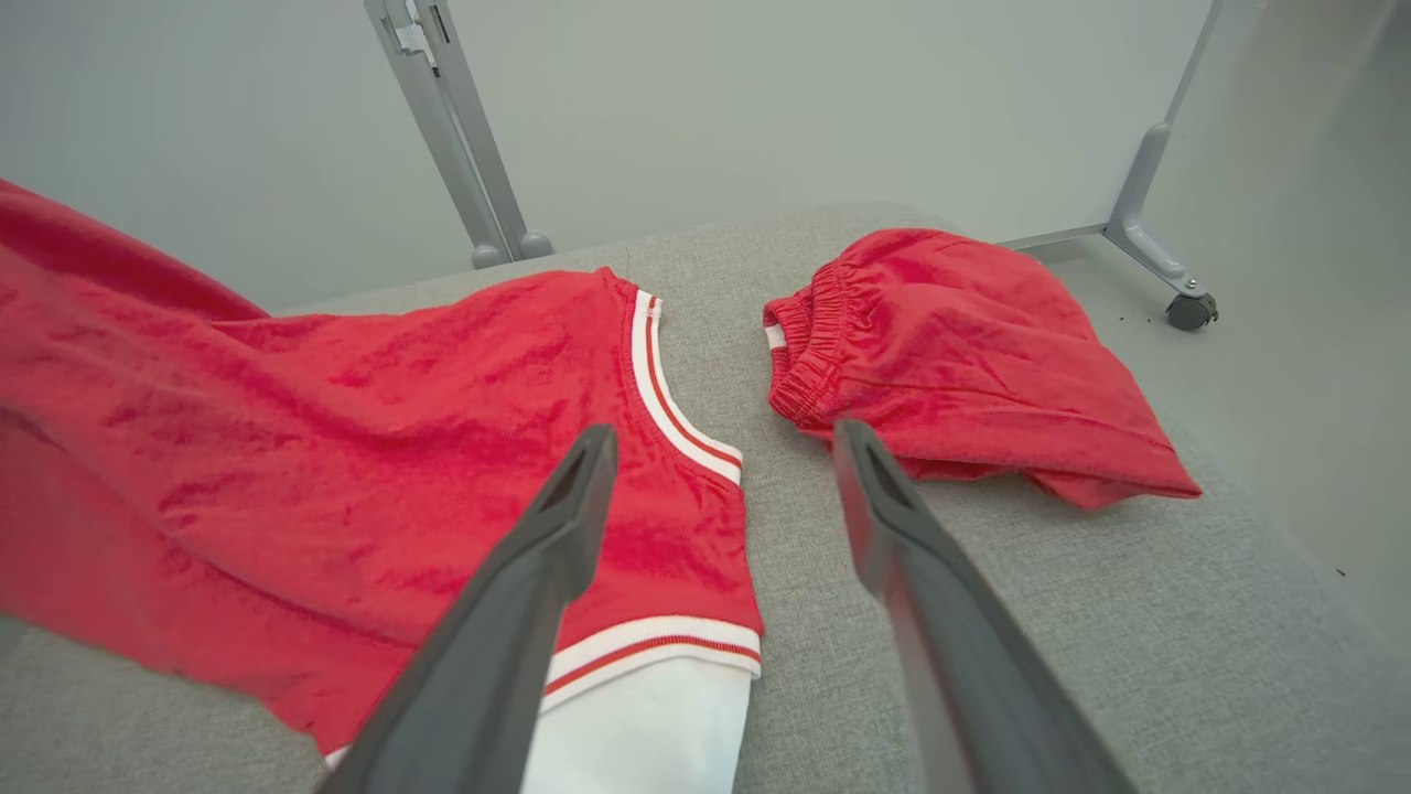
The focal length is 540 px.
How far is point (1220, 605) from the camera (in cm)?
20.7
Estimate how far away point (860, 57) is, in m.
0.621
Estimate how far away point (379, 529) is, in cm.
21.9
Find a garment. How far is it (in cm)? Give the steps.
Position in the image: (933, 340)
Edge pixels: (764, 324), (1141, 392)
Size in pixels = sqrt((1141 - 764)^2 + (392 - 324)^2) = 383 px
Physical size: about 18.1 cm
Depth = focal length * physical size / size in pixels = 540 * 18.1 / 383 = 25.5 cm
